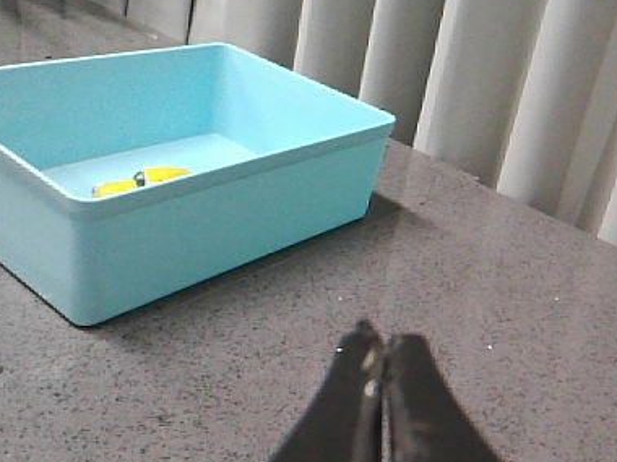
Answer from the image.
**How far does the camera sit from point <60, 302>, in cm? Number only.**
55.2

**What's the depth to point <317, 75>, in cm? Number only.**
98.7

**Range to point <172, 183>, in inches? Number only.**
21.0

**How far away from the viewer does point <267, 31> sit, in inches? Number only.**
41.1

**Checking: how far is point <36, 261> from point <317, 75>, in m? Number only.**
0.515

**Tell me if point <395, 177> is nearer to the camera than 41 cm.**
No.

